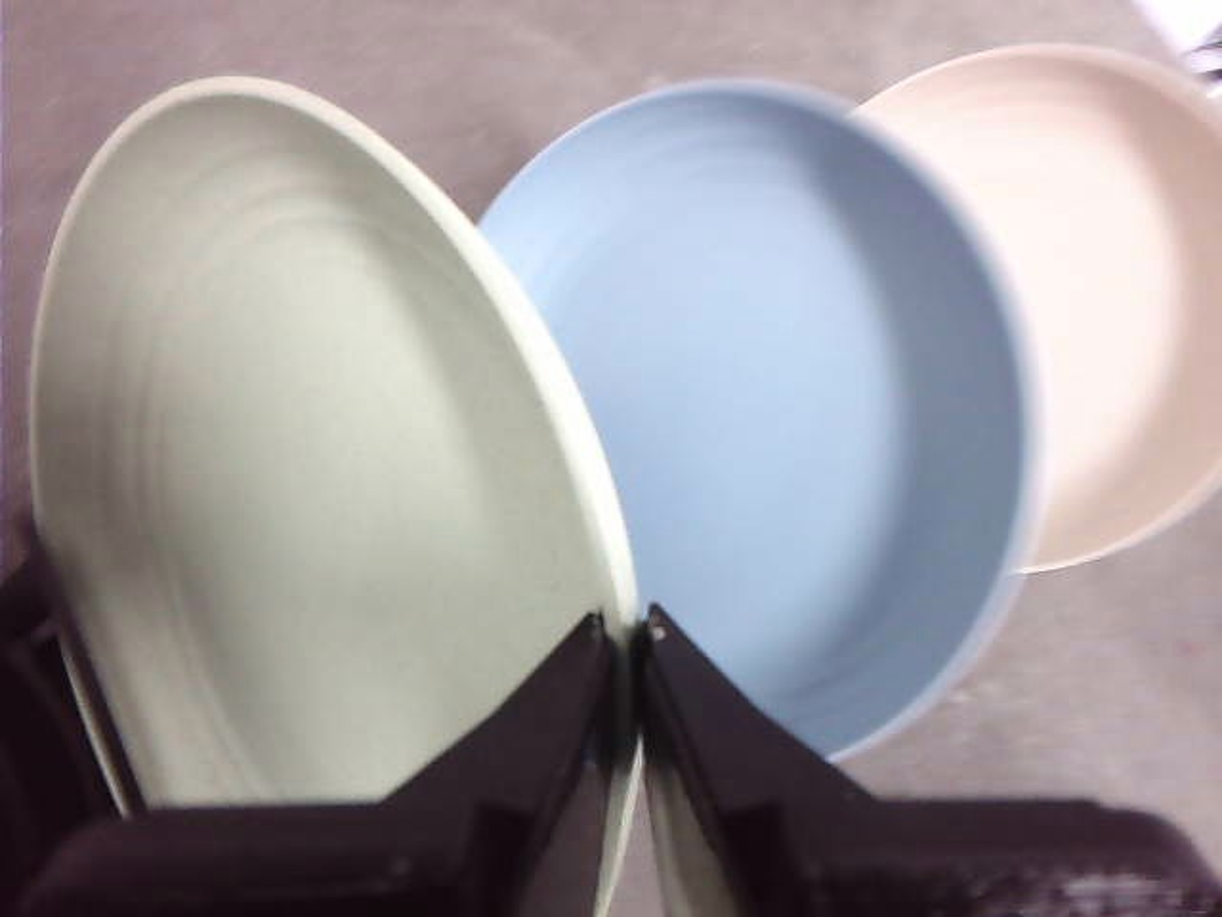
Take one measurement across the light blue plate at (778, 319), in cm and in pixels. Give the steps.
Real span ≈ 17.7 cm
Edges: (668, 90), (931, 699)
Span in the image = √((931 - 668)² + (699 - 90)²) = 663 px
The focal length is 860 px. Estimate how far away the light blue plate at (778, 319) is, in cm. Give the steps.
Depth = focal length × real span / span in the image = 860 × 17.7 / 663 = 23.0 cm
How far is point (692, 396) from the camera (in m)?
0.269
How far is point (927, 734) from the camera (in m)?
0.363
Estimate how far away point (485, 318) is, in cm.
13.8
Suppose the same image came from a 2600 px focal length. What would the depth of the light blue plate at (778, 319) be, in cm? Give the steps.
Depth = focal length × real span / span in the image = 2600 × 17.7 / 663 = 69.4 cm
